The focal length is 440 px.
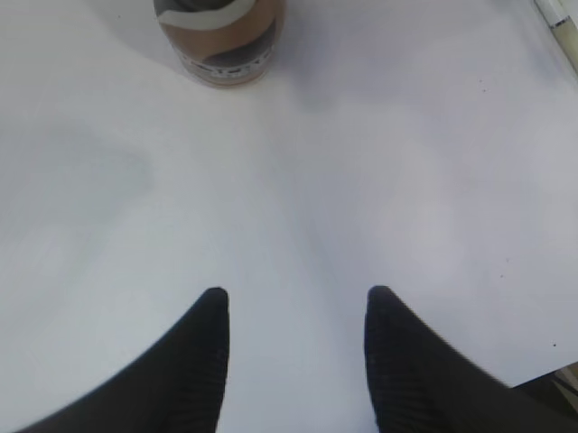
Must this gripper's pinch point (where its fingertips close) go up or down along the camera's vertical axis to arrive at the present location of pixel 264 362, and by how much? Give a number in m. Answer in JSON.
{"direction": "down", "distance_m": 0.073}

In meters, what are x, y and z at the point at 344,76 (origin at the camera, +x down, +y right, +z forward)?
(-0.079, 0.034, 0.281)

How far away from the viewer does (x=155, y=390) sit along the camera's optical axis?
7.2cm

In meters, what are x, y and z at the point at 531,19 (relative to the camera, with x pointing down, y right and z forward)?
(-0.118, 0.156, 0.289)

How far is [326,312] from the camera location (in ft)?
0.957

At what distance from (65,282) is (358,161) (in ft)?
0.646

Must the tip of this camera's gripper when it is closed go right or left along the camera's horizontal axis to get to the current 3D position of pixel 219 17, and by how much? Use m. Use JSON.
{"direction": "left", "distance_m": 0.029}

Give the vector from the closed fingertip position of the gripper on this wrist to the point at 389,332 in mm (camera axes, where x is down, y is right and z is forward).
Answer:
(-4, 19, -25)

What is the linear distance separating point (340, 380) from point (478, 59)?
8.95 inches

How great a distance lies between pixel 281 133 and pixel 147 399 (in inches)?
8.83

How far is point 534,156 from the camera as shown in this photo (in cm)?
29.7

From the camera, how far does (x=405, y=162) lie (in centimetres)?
28.9

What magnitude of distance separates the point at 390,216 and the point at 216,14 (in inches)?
6.84

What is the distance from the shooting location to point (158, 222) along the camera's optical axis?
10.95 inches

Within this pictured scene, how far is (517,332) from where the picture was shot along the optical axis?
30.6cm

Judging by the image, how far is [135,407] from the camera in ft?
0.221

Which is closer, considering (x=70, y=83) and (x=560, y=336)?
(x=70, y=83)

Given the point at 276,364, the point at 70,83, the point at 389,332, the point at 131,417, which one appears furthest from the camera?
the point at 276,364

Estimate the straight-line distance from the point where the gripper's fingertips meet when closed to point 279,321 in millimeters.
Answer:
175

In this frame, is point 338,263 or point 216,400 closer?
point 216,400

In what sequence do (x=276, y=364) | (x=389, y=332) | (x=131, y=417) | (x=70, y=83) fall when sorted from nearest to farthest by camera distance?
1. (x=131, y=417)
2. (x=389, y=332)
3. (x=70, y=83)
4. (x=276, y=364)

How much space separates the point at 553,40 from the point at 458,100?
0.074 metres

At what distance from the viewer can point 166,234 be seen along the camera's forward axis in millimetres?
279

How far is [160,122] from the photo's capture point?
0.274 metres

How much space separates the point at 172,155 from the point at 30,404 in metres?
0.178

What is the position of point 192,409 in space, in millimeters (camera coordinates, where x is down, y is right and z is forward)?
(38, -18, 83)

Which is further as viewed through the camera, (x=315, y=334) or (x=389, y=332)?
(x=315, y=334)
